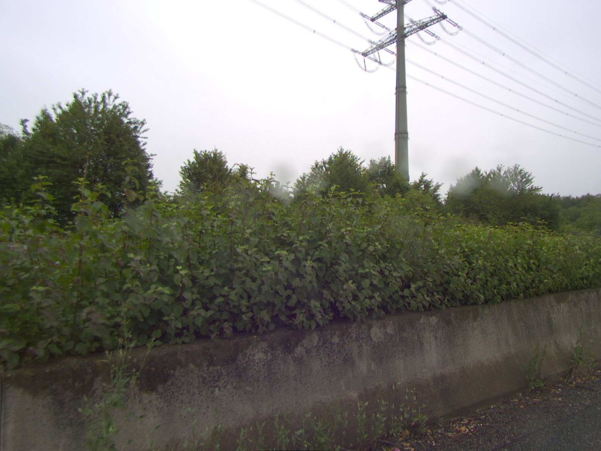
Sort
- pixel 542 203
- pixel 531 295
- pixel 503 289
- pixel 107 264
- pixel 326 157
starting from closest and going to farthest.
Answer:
pixel 107 264, pixel 503 289, pixel 531 295, pixel 326 157, pixel 542 203

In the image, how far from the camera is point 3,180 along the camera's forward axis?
2291 centimetres

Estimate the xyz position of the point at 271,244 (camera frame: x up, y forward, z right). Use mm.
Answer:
(-148, 3076, -245)

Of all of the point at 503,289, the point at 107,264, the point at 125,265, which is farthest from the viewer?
the point at 503,289

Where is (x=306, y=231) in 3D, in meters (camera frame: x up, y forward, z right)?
(-0.04, 2.77, 0.05)

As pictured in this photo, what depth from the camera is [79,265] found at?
2135mm

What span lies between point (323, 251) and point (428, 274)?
1019 millimetres

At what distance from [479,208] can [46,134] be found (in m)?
42.6

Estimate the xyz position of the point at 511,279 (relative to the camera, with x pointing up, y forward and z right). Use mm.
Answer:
(-518, 3713, 2103)

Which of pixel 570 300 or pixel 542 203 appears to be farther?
pixel 542 203

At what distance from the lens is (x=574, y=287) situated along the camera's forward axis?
179 inches

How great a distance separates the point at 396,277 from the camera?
3.43m

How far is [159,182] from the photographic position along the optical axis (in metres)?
27.6

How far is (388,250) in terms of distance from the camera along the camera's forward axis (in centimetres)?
356

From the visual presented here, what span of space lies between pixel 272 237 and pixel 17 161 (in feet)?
89.5

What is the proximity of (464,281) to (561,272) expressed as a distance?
1848mm

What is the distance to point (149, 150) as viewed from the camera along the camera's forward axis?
29206 mm

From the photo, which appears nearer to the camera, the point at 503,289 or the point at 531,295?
the point at 503,289

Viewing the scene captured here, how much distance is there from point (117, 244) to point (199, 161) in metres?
31.2

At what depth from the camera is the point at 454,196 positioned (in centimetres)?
5251

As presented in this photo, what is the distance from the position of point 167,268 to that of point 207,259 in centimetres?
41

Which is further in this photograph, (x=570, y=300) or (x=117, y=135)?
(x=117, y=135)

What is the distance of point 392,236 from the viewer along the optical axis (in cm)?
372
